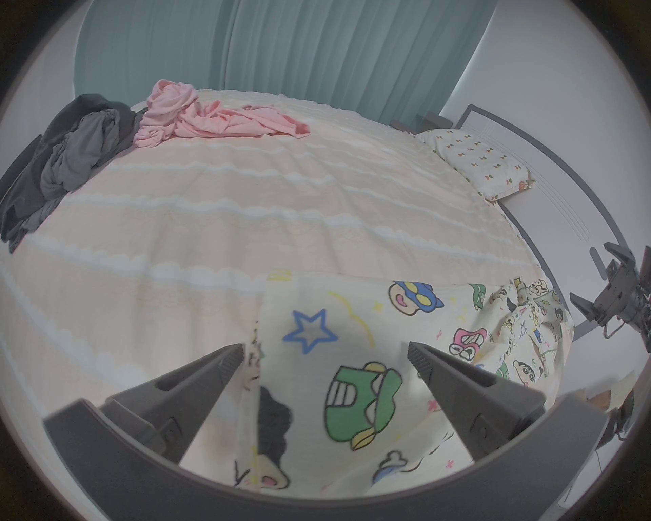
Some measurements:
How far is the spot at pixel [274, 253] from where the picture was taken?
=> Approx. 13.6 cm
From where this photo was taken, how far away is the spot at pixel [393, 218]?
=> Approx. 21.2 cm
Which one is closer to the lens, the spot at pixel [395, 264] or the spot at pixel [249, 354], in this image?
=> The spot at pixel [249, 354]
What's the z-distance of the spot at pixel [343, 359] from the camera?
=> Approx. 9.0 cm
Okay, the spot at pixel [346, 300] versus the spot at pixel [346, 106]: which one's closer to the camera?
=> The spot at pixel [346, 300]
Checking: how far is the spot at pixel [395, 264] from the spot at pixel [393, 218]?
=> Approx. 7.8 cm
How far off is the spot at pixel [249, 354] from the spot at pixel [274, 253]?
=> Approx. 7.6 cm
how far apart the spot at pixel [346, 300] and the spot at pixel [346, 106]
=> Approx. 147.8 cm
